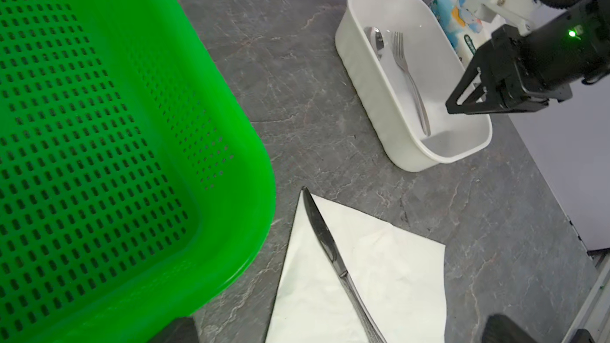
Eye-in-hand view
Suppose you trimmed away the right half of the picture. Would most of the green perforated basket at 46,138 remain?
Yes.
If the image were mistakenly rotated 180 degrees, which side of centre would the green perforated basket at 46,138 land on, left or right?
Right.
